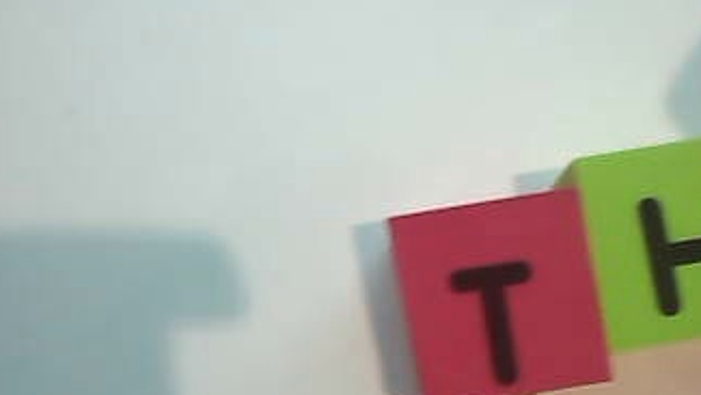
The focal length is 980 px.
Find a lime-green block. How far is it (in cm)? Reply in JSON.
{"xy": [682, 216], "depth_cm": 24.9}
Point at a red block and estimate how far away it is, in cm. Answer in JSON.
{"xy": [497, 277], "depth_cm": 24.2}
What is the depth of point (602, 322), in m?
0.247
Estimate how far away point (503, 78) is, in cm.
29.9
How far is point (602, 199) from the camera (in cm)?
24.9
